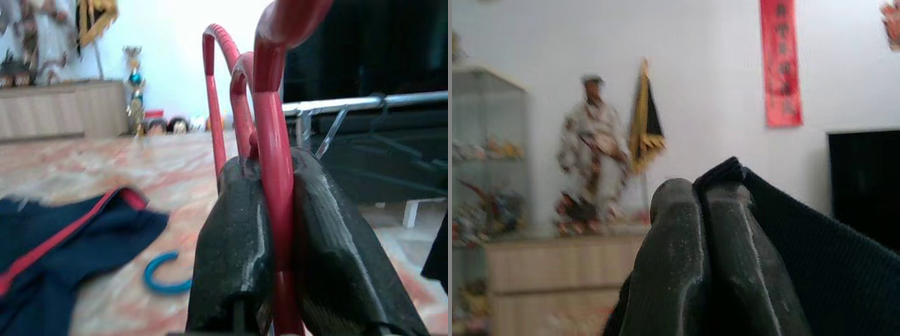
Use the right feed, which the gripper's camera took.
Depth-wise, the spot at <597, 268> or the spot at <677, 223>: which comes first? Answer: In the depth comparison of the spot at <597, 268> and the spot at <677, 223>, the closer one is the spot at <677, 223>.
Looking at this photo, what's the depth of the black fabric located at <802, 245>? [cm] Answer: From the look of it, the black fabric located at <802, 245> is 7.9 centimeters from the camera.
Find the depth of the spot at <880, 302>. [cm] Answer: The distance from the camera to the spot at <880, 302> is 6.8 centimeters.
